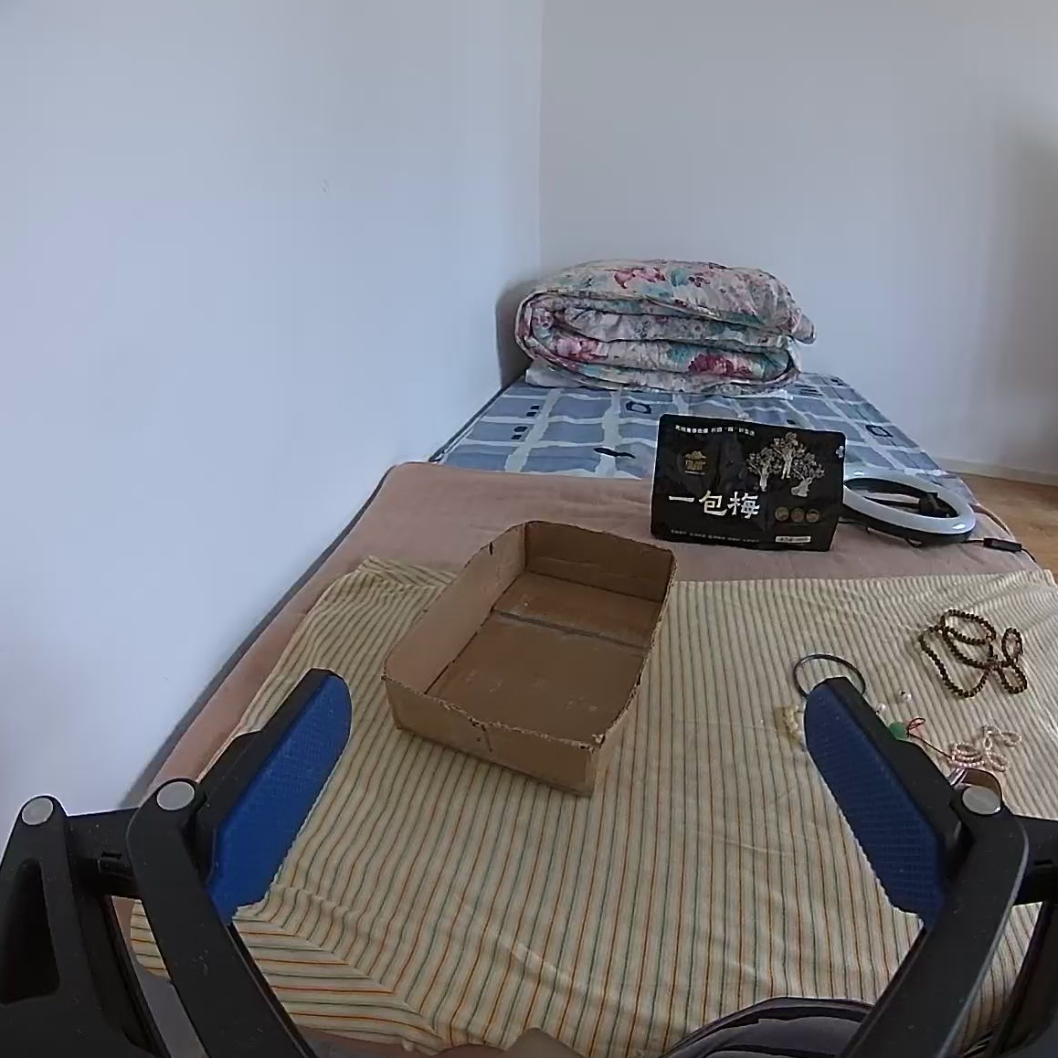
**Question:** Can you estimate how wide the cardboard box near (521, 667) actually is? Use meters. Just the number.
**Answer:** 0.184

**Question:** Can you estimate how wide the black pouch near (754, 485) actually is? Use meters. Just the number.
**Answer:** 0.148

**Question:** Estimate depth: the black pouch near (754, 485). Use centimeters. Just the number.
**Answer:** 64.8

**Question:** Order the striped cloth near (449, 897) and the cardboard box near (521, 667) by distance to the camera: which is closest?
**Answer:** striped cloth

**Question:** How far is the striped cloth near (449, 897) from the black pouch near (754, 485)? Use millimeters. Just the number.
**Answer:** 541

